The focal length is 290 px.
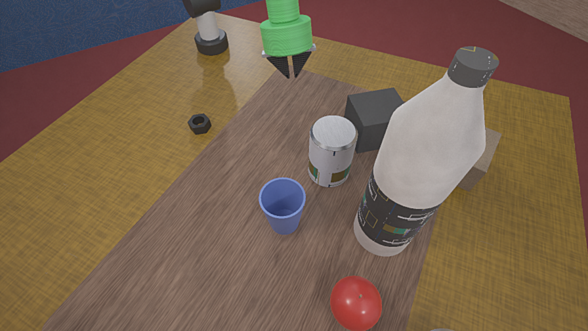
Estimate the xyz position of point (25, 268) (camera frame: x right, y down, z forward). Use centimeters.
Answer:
(-40.7, 15.6, 44.0)

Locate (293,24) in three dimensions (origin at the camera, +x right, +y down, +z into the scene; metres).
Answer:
(0.000, -0.211, 0.434)

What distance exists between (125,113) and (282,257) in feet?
1.552

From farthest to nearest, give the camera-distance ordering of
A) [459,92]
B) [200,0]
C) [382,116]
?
1. [200,0]
2. [382,116]
3. [459,92]

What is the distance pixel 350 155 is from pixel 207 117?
12.28 inches

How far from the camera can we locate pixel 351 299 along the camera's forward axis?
0.351 meters

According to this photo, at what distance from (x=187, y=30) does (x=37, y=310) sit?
72.9 centimetres

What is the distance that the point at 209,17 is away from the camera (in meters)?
0.696

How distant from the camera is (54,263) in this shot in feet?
1.454

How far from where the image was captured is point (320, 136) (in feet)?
1.442

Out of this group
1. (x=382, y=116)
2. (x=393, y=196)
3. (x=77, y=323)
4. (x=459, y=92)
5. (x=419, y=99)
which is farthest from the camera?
(x=382, y=116)

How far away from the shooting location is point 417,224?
35.2 centimetres

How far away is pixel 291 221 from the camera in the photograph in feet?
1.356

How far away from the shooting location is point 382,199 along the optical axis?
1.099 ft

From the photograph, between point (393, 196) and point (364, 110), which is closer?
point (393, 196)

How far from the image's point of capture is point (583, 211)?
1483 millimetres

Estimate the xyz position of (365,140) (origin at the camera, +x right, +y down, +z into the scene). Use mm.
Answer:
(132, -45, 531)

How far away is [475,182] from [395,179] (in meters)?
0.272

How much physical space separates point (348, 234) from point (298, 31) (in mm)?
323

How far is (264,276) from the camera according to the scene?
42.7 centimetres

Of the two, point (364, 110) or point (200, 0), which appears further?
point (200, 0)

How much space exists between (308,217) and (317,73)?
0.387 metres

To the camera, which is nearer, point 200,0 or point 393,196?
point 393,196
